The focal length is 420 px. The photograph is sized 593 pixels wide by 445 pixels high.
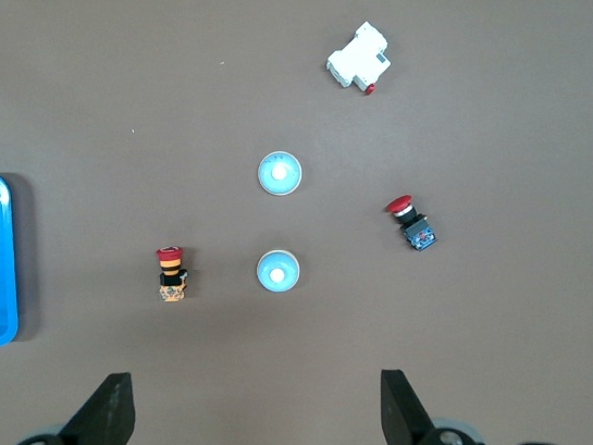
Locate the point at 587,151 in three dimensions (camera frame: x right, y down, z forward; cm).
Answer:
(42.6, -10.4, 62.5)

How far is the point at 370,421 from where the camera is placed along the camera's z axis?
66.2 cm

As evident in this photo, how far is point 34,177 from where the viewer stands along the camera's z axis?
630mm

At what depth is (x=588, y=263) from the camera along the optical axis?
63.9 centimetres

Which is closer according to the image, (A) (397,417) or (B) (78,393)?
(A) (397,417)

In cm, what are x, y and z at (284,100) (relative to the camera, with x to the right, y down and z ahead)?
(-1.8, -17.9, 62.1)

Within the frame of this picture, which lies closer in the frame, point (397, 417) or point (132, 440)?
point (397, 417)

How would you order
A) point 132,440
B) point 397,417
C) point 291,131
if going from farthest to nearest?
1. point 132,440
2. point 291,131
3. point 397,417

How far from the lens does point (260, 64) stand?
2.022 feet

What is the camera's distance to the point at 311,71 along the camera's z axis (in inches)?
24.29

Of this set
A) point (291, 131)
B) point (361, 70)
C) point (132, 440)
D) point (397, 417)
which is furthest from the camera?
point (132, 440)

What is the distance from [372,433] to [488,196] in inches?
16.09

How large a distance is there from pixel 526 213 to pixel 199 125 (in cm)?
50.4

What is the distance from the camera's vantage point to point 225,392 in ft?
2.160

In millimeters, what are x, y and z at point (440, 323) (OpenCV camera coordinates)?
(219, 155, 648)

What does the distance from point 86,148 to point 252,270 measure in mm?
313

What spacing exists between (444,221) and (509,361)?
0.797 ft

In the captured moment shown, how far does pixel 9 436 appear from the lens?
66.7cm

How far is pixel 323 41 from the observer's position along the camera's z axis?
61.3cm

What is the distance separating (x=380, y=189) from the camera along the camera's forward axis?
2.071 ft

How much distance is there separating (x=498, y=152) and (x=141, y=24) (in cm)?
55.8

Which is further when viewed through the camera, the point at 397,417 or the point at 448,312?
the point at 448,312

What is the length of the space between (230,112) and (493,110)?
38.6cm
